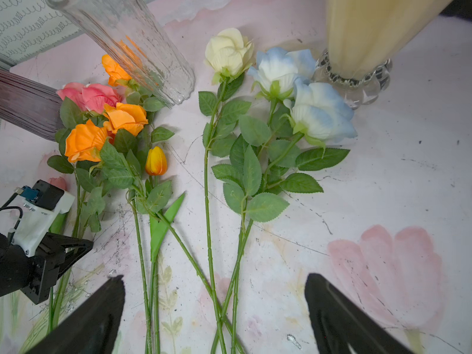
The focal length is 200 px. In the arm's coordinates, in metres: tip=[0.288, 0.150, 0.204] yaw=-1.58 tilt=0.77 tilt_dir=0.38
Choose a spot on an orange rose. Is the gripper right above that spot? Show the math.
Orange rose: at (86, 138)
Spot straight below the gripper: (262, 246)
Offset right in the picture ≈ -0.243 m
Offset up in the picture ≈ 0.146 m
Picture right, in the arm's axes = (cos(yaw), sin(yaw)) = (cos(-1.58), sin(-1.58)) = (-0.009, -1.000)
Picture up, in the arm's axes = (-sin(yaw), cos(yaw)) = (1.000, -0.009)
Move = offset right * picture right + offset up * picture up = -0.243 * (-0.009, -1.000) + 0.146 * (1.000, -0.009) = (0.148, 0.242) m
Goal = tip + move = (0.288, 0.150) + (0.148, 0.242) = (0.436, 0.392) m
Distance to move = sqrt(0.148^2 + 0.242^2) = 0.284 m
Lined up (within 0.02 m)? 0.284 >= 0.02, so no
